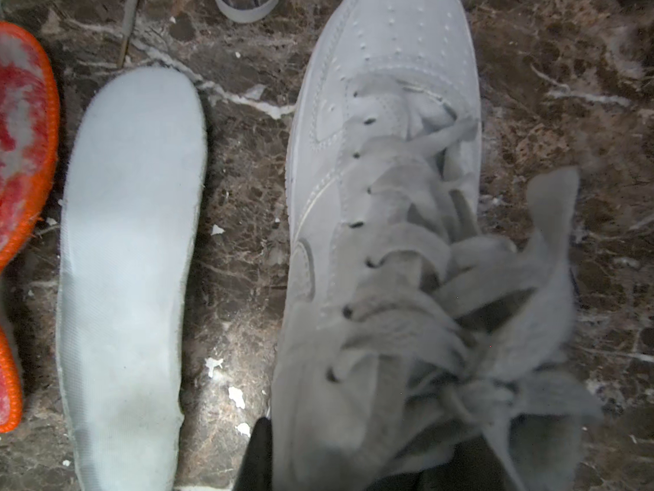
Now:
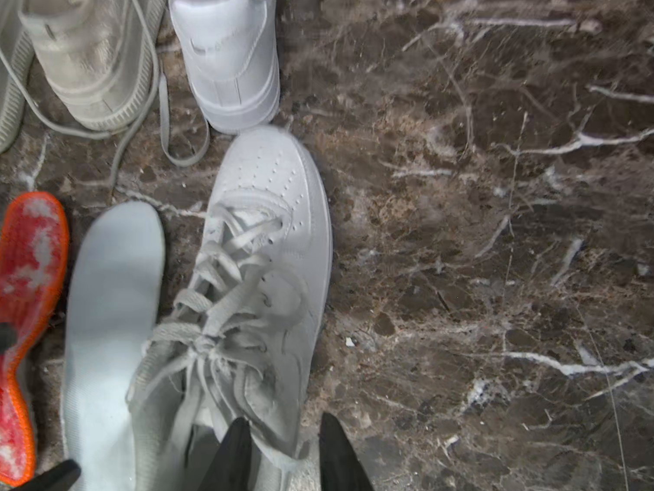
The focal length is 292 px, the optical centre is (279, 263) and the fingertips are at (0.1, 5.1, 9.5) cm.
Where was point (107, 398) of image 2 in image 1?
[120, 343]
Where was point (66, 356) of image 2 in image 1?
[61, 280]
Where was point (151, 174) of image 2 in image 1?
[188, 27]
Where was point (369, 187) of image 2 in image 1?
[509, 106]
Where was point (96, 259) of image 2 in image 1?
[107, 147]
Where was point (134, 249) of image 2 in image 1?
[164, 141]
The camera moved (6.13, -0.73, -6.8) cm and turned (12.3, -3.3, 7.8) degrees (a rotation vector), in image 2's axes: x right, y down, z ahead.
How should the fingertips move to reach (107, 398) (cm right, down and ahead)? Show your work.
In image 1: (120, 343)
Lens distortion: small
Without the rotation = (120, 343) rotated by (-12.3, 3.3, -7.8) degrees = (145, 434)
Shift in x = 145 - 107 = 38 px
Pixels from centre = 145 - 279 = -134 px
Depth = (focal length * move right - pixels from centre * move ahead) / shift = (292 * 6.13 - (-134) * (-6.8)) / 38 = (1789.96 - 911.2) / 38 = 878.76 / 38 = 23.1 cm
Right of the camera: about -13.6 cm
Down from the camera: about 9.9 cm
From the fingertips = (right, down, depth) - fingertips = (-13.6, 9.9, 23.1) - (0.1, 5.1, 9.5) = (-13.7, 4.8, 13.6) cm
Between the fingers? no
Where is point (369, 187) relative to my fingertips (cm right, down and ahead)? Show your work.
In image 1: (509, 106)
Lens distortion: small
Without the rotation = (509, 106) rotated by (-12.3, 3.3, -7.8) degrees = (495, 146)
Shift in x = 495 - 369 = 126 px
Pixels from centre = 495 - 279 = 216 px
Depth = (focal length * move right - pixels from centre * move ahead) / shift = (292 * 6.13 - 216 * (-6.8)) / 126 = (1789.96 - (-1468.8)) / 126 = 3258.76 / 126 = 25.9 cm
Right of the camera: about 7.9 cm
Down from the camera: about -6.3 cm
From the fingertips = (right, down, depth) - fingertips = (7.9, -6.3, 25.9) - (0.1, 5.1, 9.5) = (7.8, -11.4, 16.4) cm
Between the fingers? no
